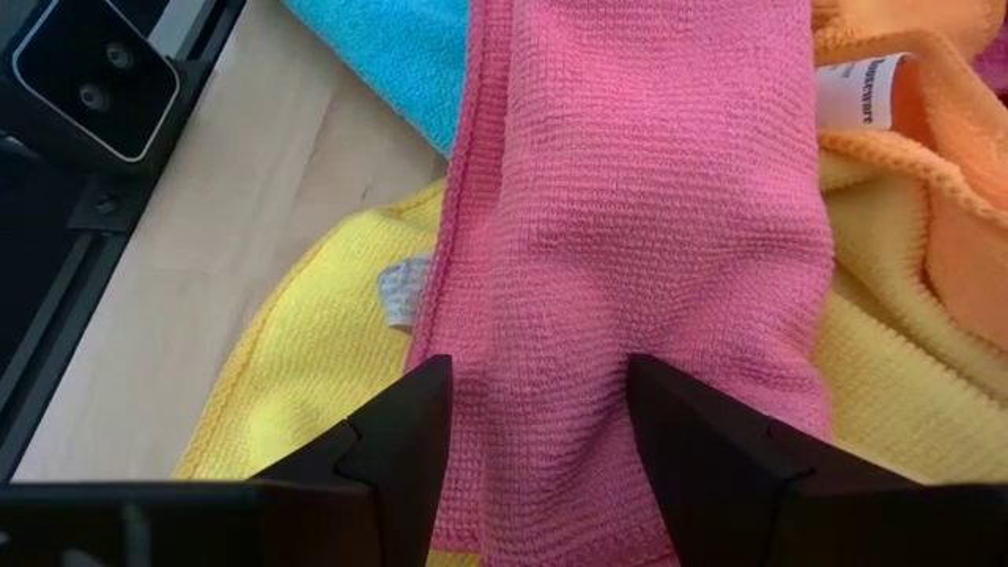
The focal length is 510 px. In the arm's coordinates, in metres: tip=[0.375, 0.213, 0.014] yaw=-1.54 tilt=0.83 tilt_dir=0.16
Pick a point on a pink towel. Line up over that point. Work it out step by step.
Pink towel: pixel (635, 235)
Where the gripper would land: (548, 373)
Error right in the picture ≈ 0.019 m
Error up in the picture ≈ 0.021 m
Picture right, in the arm's axes = (cos(yaw), sin(yaw)) = (cos(-1.54), sin(-1.54)) = (0.031, -1.000)
Picture up, in the arm's axes = (-sin(yaw), cos(yaw)) = (1.000, 0.031)
Move = error right × picture right + error up × picture up = 0.019 × (0.031, -1.000) + 0.021 × (1.000, 0.031) = (0.022, -0.018) m
Target = tip + move = (0.375, 0.213) + (0.022, -0.018) = (0.397, 0.195) m
Length of the move = √(0.022² + (-0.018)²) = 0.028 m
Lined up to begin with (within 0.02 m)? 0.028 ≥ 0.02, so no
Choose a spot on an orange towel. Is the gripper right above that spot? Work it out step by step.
Orange towel: pixel (947, 144)
Where the gripper would land: (548, 373)
Error right in the picture ≈ 0.089 m
Error up in the picture ≈ 0.044 m
Picture right, in the arm's axes = (cos(yaw), sin(yaw)) = (cos(-1.54), sin(-1.54)) = (0.031, -1.000)
Picture up, in the arm's axes = (-sin(yaw), cos(yaw)) = (1.000, 0.031)
Move = error right × picture right + error up × picture up = 0.089 × (0.031, -1.000) + 0.044 × (1.000, 0.031) = (0.047, -0.088) m
Target = tip + move = (0.375, 0.213) + (0.047, -0.088) = (0.422, 0.125) m
Length of the move = √(0.047² + (-0.088)²) = 0.100 m
Lined up (within 0.02 m)? 0.100 ≥ 0.02, so no
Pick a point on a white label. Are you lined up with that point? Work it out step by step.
White label: pixel (852, 84)
Where the gripper would land: (548, 373)
Error right in the picture ≈ 0.076 m
Error up in the picture ≈ 0.065 m
Picture right, in the arm's axes = (cos(yaw), sin(yaw)) = (cos(-1.54), sin(-1.54)) = (0.031, -1.000)
Picture up, in the arm's axes = (-sin(yaw), cos(yaw)) = (1.000, 0.031)
Move = error right × picture right + error up × picture up = 0.076 × (0.031, -1.000) + 0.065 × (1.000, 0.031) = (0.067, -0.074) m
Target = tip + move = (0.375, 0.213) + (0.067, -0.074) = (0.442, 0.139) m
Length of the move = √(0.067² + (-0.074)²) = 0.100 m
Lined up (within 0.02 m)? 0.100 ≥ 0.02, so no
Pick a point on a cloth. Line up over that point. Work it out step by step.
Cloth: pixel (397, 38)
Where the gripper would land: (548, 373)
Error right in the picture ≈ -0.042 m
Error up in the picture ≈ 0.108 m
Picture right, in the arm's axes = (cos(yaw), sin(yaw)) = (cos(-1.54), sin(-1.54)) = (0.031, -1.000)
Picture up, in the arm's axes = (-sin(yaw), cos(yaw)) = (1.000, 0.031)
Move = error right × picture right + error up × picture up = -0.042 × (0.031, -1.000) + 0.108 × (1.000, 0.031) = (0.107, 0.045) m
Target = tip + move = (0.375, 0.213) + (0.107, 0.045) = (0.482, 0.258) m
Length of the move = √(0.107² + 0.045²) = 0.116 m
Lined up to begin with (within 0.02 m)? 0.116 ≥ 0.02, so no
